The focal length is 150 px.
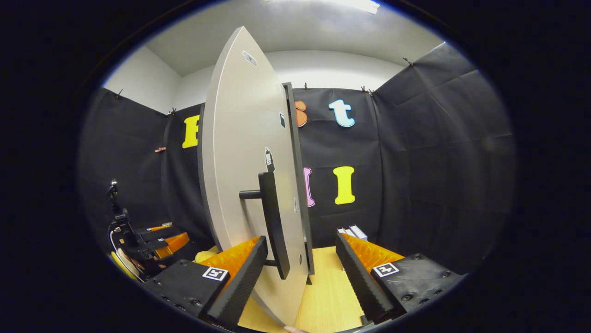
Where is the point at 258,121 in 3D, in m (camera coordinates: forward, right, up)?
(0.220, -0.062, 0.089)

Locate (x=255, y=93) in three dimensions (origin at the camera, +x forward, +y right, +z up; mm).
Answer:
(217, -72, 151)

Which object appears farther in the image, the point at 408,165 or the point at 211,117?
the point at 408,165

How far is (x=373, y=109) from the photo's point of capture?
39.42 inches

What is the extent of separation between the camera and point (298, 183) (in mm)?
440

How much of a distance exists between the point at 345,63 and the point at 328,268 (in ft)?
6.41

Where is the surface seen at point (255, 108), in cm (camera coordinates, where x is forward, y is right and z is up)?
(21.4, -6.7, 11.4)

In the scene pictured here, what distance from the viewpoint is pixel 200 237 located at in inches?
31.02

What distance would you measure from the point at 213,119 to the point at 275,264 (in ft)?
0.62

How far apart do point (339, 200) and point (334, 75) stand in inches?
49.56

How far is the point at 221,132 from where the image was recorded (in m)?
0.13

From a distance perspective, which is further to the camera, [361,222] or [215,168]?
[361,222]

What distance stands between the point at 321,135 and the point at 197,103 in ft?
3.89

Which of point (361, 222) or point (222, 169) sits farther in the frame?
point (361, 222)

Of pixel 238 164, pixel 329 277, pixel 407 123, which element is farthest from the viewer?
pixel 407 123

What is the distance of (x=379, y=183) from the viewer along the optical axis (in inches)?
38.02

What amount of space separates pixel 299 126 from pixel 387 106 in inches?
27.73

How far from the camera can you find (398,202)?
81.7cm

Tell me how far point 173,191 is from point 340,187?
1228mm

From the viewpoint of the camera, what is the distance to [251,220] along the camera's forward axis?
0.16m

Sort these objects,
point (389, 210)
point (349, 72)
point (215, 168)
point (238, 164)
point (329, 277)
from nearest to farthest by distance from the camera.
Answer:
point (215, 168)
point (238, 164)
point (329, 277)
point (389, 210)
point (349, 72)

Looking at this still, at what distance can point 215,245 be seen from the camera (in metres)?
0.80

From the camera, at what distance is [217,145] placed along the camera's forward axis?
12.2cm
